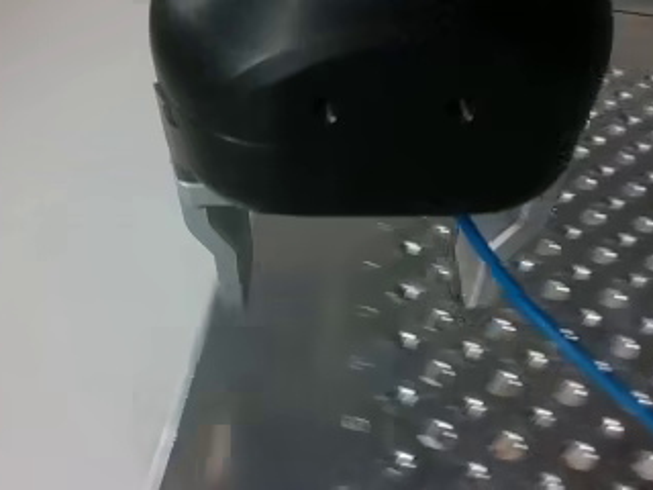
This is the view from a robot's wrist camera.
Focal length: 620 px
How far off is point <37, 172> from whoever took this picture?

0.238 m

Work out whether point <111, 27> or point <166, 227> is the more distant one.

point <111, 27>

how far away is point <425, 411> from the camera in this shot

0.178 m

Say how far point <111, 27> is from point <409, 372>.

0.252 m

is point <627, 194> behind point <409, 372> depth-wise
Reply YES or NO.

YES

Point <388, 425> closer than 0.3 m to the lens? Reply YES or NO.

YES

